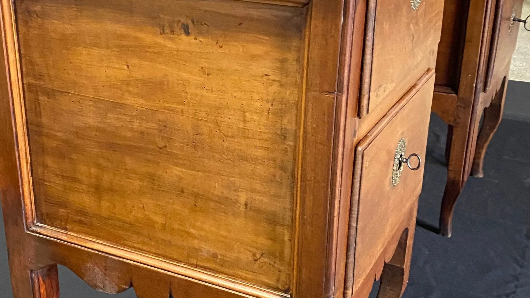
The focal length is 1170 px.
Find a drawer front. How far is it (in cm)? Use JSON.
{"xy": [386, 181], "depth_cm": 180.5}
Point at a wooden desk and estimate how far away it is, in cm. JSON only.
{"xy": [222, 93], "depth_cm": 163.6}
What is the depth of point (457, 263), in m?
2.619
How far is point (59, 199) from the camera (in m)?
1.882
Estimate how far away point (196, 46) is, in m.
1.632
